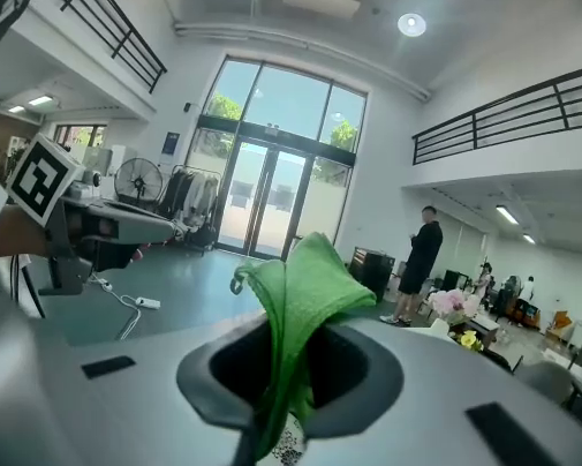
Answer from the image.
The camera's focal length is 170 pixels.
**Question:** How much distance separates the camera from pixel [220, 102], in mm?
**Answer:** 2819 mm.

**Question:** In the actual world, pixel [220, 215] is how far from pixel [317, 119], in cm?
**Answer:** 269.9 cm.

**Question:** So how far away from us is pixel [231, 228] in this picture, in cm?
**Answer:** 328.5 cm.

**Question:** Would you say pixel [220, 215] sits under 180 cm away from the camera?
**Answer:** No.

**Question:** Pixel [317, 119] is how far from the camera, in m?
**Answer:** 3.057 m.

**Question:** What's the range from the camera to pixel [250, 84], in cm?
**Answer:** 280.1 cm.

